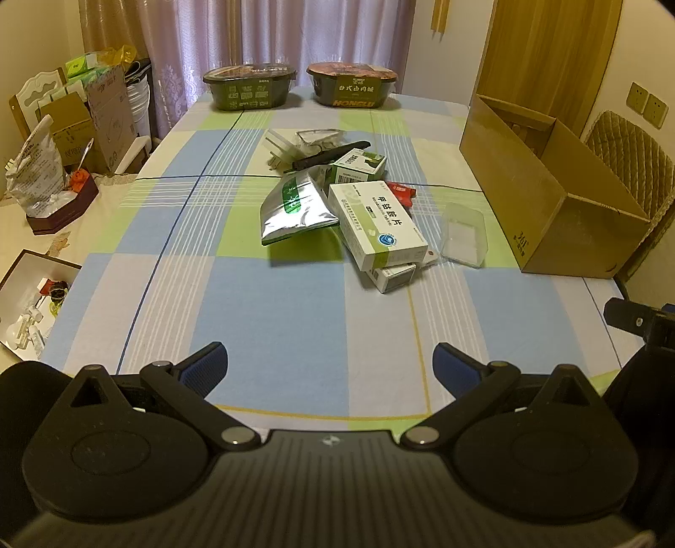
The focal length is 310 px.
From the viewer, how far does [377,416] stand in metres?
0.24

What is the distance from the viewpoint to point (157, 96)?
1.33 meters

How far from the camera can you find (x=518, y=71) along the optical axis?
0.67 m

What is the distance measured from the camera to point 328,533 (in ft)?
0.12

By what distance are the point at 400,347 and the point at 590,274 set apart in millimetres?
337

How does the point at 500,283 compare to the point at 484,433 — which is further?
the point at 500,283

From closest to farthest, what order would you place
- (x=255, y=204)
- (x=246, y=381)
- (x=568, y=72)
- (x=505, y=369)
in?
1. (x=505, y=369)
2. (x=246, y=381)
3. (x=255, y=204)
4. (x=568, y=72)

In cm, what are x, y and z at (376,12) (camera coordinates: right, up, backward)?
(21.3, 124.7, -114.0)

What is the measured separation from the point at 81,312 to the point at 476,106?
67.8cm

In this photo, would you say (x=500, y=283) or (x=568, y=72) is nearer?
(x=500, y=283)

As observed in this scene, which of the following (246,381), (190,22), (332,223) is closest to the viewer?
(246,381)

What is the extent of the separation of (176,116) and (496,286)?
5.838ft

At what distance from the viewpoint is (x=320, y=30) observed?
1.24m

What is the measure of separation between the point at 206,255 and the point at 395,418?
0.872 ft

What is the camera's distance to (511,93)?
2.406 feet

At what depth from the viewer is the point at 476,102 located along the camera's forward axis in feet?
1.55

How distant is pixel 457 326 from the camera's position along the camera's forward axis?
30.6 cm

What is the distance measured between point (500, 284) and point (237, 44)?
5.081ft

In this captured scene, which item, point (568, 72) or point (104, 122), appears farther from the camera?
point (104, 122)

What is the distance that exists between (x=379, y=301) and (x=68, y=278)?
71.1 centimetres

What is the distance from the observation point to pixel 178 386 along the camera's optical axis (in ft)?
0.25

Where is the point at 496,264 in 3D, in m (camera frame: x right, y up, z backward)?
(0.212, 0.007, -0.370)

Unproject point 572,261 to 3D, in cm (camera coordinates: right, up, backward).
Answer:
(32.8, 1.0, -34.0)
